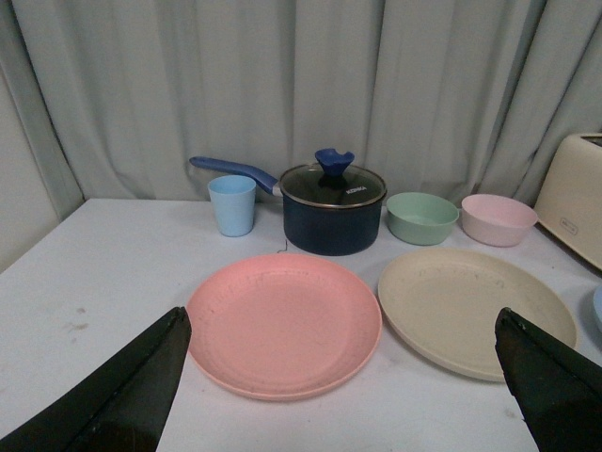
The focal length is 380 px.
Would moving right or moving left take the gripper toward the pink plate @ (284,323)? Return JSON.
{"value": "left"}

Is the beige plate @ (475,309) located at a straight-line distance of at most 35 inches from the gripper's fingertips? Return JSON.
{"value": true}

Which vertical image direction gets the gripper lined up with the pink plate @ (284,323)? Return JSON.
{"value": "down"}

